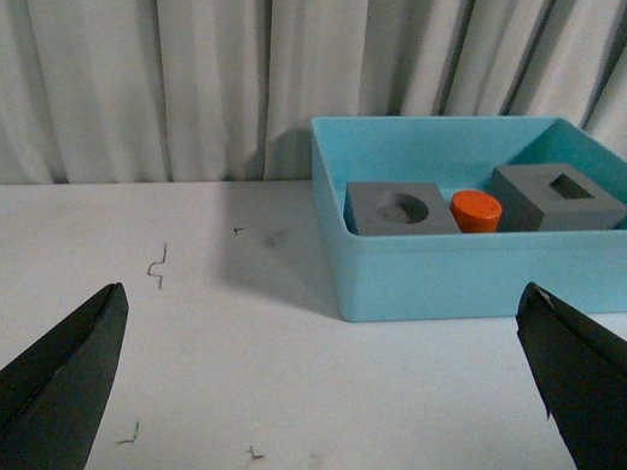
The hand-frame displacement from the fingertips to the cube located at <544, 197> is 0.260 m to the right, 0.173 m down and 0.322 m forward.
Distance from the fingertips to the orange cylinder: 0.409 m.
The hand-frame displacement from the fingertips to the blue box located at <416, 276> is 0.112 m to the right, 0.192 m down and 0.229 m forward.
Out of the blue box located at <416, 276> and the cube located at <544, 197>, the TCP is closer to the blue box.
